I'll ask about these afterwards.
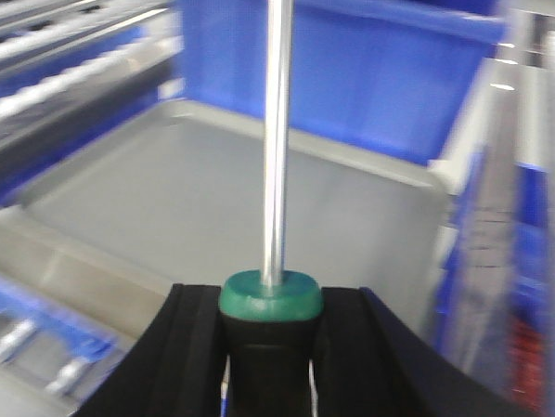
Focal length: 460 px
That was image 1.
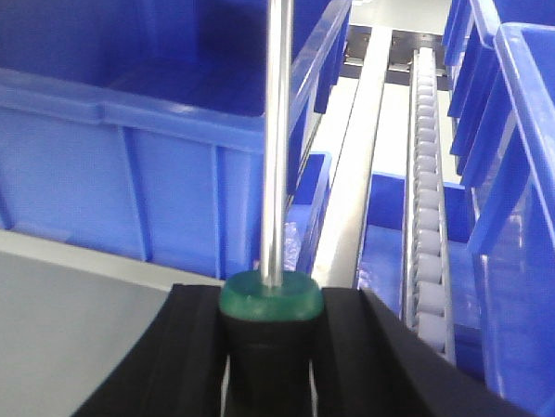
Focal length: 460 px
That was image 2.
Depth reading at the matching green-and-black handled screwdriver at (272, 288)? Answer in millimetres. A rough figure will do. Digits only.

110

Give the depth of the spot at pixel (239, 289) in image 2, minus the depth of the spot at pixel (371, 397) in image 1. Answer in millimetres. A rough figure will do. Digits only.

31

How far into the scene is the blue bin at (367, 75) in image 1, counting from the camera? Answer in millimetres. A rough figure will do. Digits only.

437

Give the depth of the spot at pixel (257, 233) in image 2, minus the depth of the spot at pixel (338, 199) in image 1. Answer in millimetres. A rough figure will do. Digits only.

-74

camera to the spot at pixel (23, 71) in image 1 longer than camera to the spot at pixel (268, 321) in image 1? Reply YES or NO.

YES

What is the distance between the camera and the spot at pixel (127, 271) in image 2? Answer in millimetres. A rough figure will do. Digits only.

390

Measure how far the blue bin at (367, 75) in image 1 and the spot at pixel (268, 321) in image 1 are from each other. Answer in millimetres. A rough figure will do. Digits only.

375

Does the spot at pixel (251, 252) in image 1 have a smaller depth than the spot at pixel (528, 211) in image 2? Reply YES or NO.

NO

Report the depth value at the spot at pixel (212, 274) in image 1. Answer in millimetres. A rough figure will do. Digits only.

362

